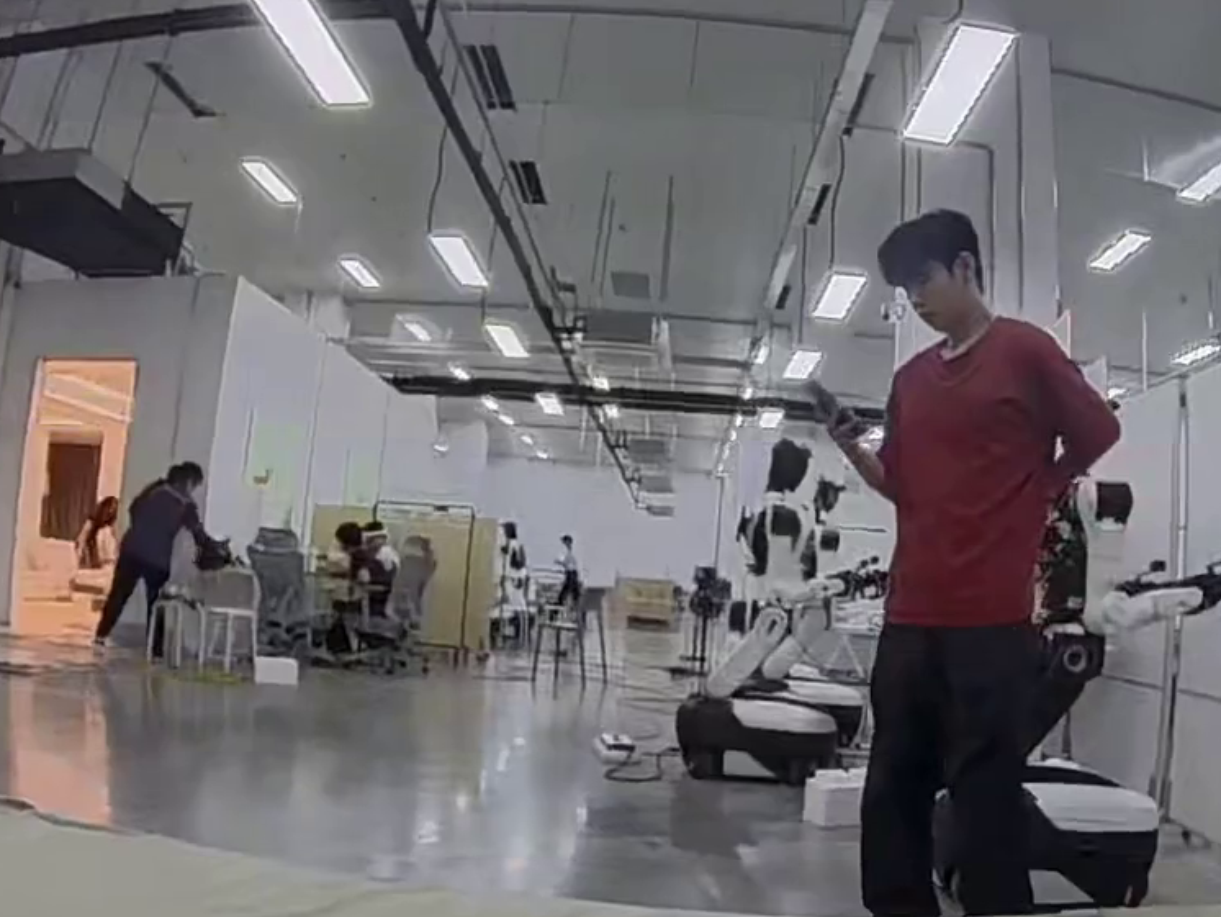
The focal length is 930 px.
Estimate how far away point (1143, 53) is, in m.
6.204
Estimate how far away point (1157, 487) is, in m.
3.605
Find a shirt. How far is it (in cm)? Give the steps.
Position in the image: (1004, 421)
Edge pixels: (999, 320), (999, 624)
Size in the image = 624 - 320 = 304 px
Real size ≈ 68.4 cm
Distance from the camera = focal length × real size / size in the image = 930 × 68.4 / 304 = 209.3 cm
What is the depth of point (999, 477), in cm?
199.7
